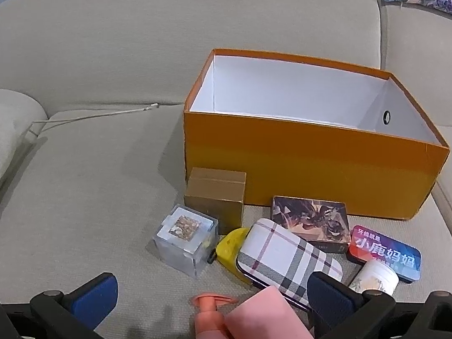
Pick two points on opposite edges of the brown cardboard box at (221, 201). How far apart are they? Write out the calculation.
True size ~ 5.9 cm
Edge pixels: (184, 198), (243, 204)
Apparent size = sqrt((243 - 184)**2 + (204 - 198)**2) = 59 px
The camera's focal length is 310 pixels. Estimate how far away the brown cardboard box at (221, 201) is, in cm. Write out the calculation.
Depth = focal length * true size / apparent size = 310 * 5.9 / 59 = 31.0 cm
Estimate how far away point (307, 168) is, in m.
0.321
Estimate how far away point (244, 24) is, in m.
0.529
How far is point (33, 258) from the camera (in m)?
0.335
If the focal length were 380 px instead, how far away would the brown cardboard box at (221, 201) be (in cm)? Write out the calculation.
Depth = focal length * true size / apparent size = 380 * 5.9 / 59 = 38.0 cm
